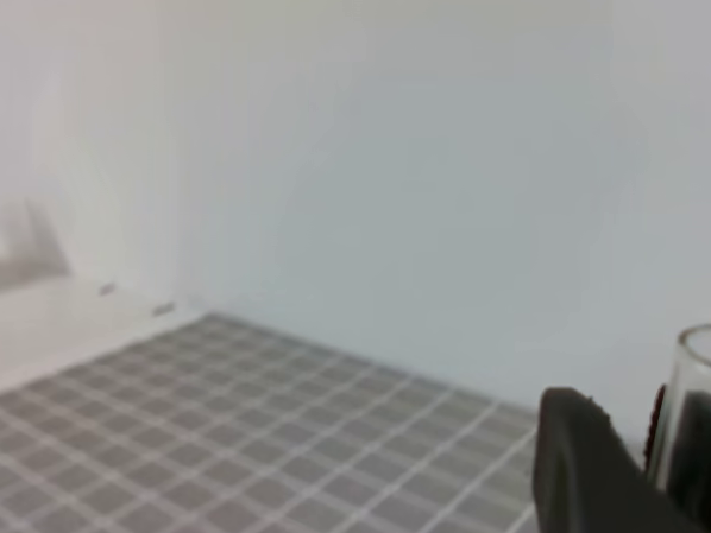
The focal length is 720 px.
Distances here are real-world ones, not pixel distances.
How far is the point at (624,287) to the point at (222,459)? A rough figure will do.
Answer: The distance is about 35 cm.
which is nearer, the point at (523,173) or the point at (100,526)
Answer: The point at (100,526) is the nearer one.
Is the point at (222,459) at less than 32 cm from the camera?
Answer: Nope
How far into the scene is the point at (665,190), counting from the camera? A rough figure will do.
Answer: Maybe 55 cm.
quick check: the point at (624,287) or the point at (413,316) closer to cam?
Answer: Looks like the point at (624,287).
